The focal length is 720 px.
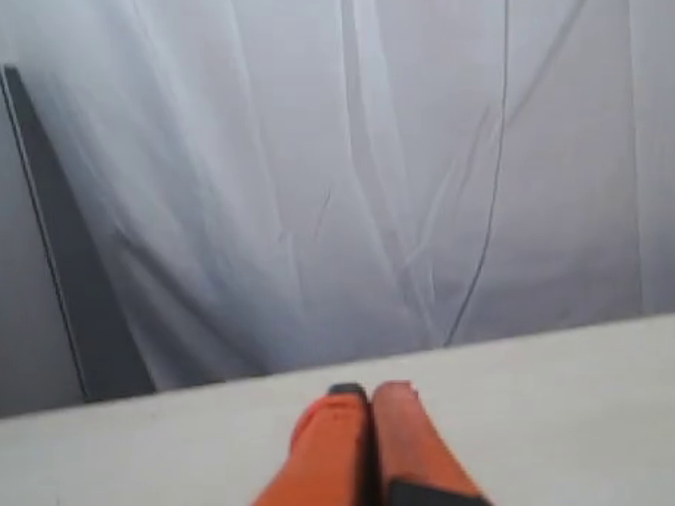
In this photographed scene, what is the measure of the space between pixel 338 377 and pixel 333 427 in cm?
60.2

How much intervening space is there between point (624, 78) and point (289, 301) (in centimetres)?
44.6

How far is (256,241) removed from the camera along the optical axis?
2.740ft

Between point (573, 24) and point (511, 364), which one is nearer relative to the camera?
point (511, 364)

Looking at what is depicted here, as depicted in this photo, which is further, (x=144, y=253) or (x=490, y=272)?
(x=144, y=253)

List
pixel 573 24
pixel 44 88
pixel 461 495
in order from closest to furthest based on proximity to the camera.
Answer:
pixel 461 495 < pixel 573 24 < pixel 44 88

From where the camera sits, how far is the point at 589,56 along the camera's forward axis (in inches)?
29.36

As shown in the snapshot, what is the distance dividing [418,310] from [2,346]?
509 mm

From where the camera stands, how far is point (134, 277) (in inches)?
36.59

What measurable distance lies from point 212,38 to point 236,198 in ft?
0.571

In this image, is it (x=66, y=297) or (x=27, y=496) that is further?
(x=66, y=297)

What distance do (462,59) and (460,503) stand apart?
2.342ft

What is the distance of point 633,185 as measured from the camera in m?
0.797

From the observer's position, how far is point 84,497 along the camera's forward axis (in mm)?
564

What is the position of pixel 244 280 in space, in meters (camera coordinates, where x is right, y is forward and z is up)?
(-0.111, 0.866, -0.033)

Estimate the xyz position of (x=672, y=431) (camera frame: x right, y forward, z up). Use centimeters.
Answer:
(24.8, 53.1, -13.2)

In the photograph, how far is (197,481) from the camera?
0.561m

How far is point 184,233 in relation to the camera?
2.833ft

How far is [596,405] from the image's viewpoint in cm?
58.1

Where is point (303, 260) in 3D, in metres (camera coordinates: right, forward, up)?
(-0.040, 0.836, -0.008)

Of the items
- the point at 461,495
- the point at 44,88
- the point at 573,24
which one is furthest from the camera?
the point at 44,88

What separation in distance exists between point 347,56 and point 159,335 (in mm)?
462

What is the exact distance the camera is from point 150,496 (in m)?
0.553
